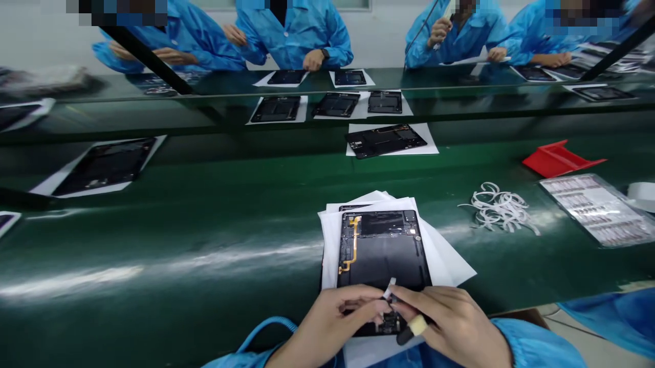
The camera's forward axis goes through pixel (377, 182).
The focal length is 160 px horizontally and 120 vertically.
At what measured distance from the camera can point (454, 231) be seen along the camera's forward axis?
345 mm

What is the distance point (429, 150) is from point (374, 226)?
0.344 metres

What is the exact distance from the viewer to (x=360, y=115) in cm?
60.5

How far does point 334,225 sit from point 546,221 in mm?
473

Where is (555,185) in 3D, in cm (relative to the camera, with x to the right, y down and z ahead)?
(45.8, 1.0, 41.2)

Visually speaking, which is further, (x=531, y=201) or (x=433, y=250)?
(x=531, y=201)

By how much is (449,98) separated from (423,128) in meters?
0.604

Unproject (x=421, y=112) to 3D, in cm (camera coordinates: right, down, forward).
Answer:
(26.2, -57.1, 97.1)

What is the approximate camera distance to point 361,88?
0.758m

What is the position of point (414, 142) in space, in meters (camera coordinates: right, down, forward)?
(0.116, -0.171, 0.516)

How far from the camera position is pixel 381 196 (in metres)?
0.369

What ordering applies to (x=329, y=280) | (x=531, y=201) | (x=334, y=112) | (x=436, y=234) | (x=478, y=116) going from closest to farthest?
(x=329, y=280) < (x=436, y=234) < (x=531, y=201) < (x=334, y=112) < (x=478, y=116)

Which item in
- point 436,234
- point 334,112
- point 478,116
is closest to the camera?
point 436,234

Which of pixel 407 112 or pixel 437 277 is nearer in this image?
pixel 437 277

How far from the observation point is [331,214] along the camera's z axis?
0.339 metres

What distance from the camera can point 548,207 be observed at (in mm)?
386

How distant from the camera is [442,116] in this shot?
71.5cm

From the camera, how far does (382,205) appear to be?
0.353 m

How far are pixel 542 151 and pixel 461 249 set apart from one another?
394 mm

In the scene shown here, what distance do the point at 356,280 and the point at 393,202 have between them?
196 mm

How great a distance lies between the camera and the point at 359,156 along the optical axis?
0.476 meters

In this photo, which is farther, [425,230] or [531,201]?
[531,201]

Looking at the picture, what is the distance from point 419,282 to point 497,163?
1.512 ft
